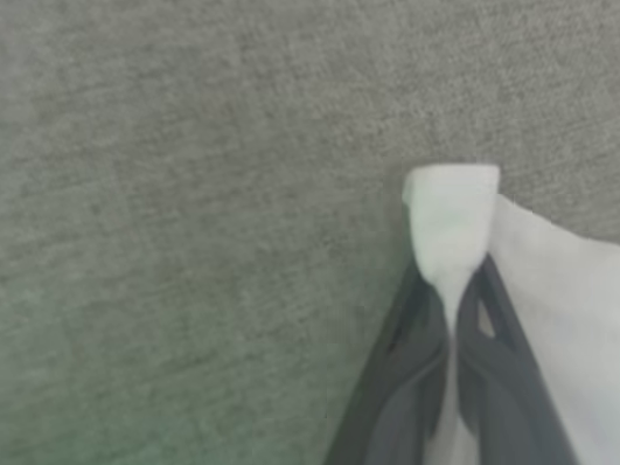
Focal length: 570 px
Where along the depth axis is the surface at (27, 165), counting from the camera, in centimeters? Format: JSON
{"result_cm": 9.5}
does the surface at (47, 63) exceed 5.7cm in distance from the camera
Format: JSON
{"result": true}
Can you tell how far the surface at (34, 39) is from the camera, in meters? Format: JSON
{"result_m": 0.095}
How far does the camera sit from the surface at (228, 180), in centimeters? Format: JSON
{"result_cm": 9.5}
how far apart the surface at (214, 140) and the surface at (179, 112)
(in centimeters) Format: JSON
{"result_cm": 0.6}
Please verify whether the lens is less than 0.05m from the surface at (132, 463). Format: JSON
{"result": false}
